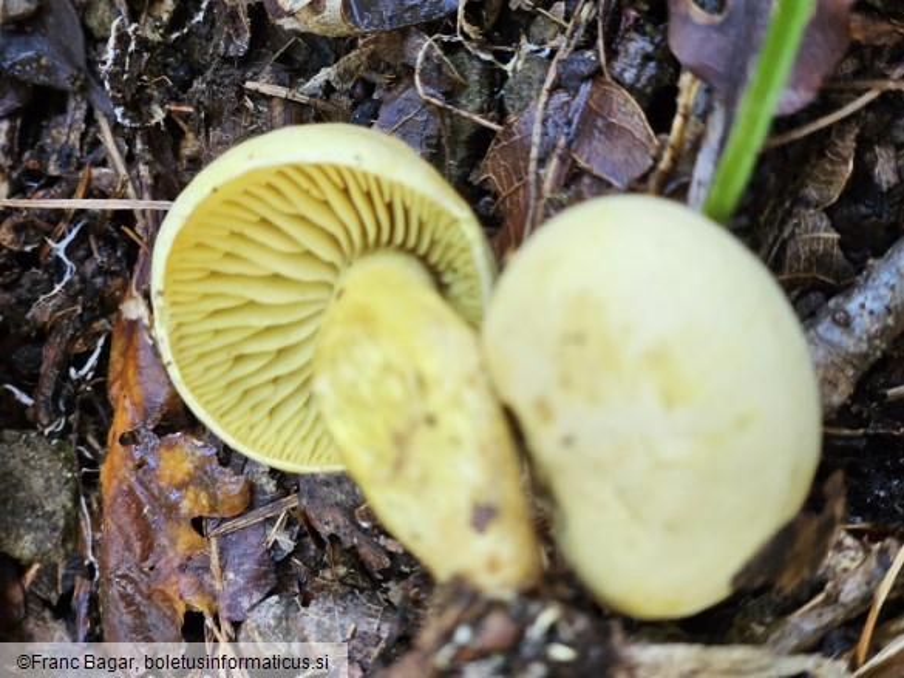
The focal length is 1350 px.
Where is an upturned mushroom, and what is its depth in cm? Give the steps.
Pixel: (346, 334)
Edge pixels: (226, 153), (513, 584)
Apparent size = √((513 - 226)² + (584 - 153)²) = 518 px
Real size ≈ 6.1 cm
Distance = focal length × real size / apparent size = 1350 × 6.1 / 518 = 15.9 cm
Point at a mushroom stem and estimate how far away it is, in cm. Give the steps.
Pixel: (422, 423)
Edge pixels: (351, 266), (496, 587)
Apparent size = √((496 - 351)² + (587 - 266)²) = 352 px
Real size ≈ 3.9 cm
Distance = focal length × real size / apparent size = 1350 × 3.9 / 352 = 15.0 cm
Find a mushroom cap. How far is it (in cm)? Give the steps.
Pixel: (655, 397)
Edge pixels: (600, 200), (711, 604)
Apparent size = √((711 - 600)² + (604 - 200)²) = 419 px
Real size ≈ 4.4 cm
Distance = focal length × real size / apparent size = 1350 × 4.4 / 419 = 14.2 cm
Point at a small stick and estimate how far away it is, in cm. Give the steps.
Pixel: (292, 96)
Edge pixels: (244, 84), (345, 111)
Apparent size = √((345 - 244)² + (111 - 84)²) = 105 px
Real size ≈ 1.5 cm
Distance = focal length × real size / apparent size = 1350 × 1.5 / 105 = 19.3 cm
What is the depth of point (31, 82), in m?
0.210
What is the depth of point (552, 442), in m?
0.144
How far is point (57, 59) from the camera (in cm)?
20.9
